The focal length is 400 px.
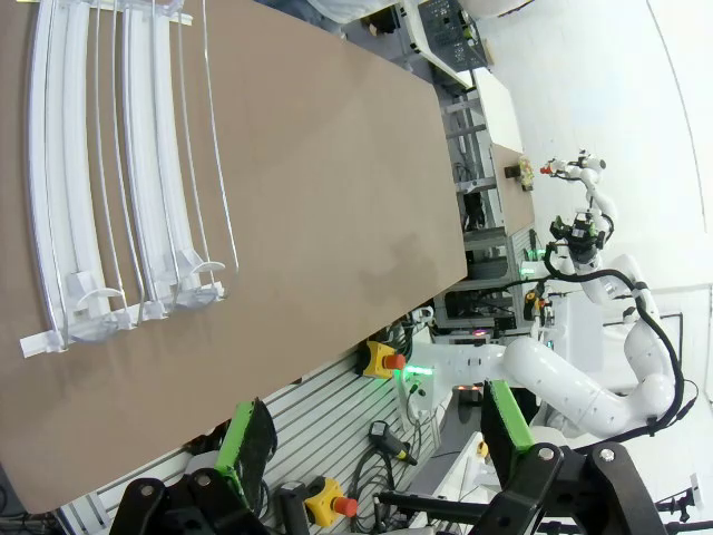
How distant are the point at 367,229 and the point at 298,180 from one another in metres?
0.195

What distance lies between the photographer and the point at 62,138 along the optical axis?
30.5cm

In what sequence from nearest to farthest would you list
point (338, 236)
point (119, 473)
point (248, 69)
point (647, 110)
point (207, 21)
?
point (119, 473), point (207, 21), point (248, 69), point (338, 236), point (647, 110)

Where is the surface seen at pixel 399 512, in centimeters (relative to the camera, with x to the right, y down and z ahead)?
(11.5, 65.1, 97.6)

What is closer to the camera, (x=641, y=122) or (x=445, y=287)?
(x=445, y=287)

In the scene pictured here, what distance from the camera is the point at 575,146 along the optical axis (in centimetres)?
313.7

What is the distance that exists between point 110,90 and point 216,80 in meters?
0.163

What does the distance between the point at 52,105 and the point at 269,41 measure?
37.4 cm

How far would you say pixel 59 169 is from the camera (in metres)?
0.304

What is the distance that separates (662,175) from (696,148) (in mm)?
445

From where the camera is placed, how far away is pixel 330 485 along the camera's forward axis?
73.6 centimetres

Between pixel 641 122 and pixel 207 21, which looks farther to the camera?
pixel 641 122

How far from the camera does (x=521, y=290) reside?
2.573m

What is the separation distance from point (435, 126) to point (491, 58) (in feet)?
9.522

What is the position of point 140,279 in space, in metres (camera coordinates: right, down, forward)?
(-0.224, 0.005, 0.379)

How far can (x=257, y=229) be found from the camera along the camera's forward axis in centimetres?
53.0

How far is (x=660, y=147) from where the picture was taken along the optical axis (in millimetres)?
2708

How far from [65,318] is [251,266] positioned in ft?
0.852

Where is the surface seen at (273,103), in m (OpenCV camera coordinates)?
(-0.127, -0.259, 0.567)

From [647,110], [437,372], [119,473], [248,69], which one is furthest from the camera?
[647,110]

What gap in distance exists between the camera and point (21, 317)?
10.68 inches

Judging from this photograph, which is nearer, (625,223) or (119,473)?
(119,473)

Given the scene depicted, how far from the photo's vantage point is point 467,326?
2.944 m
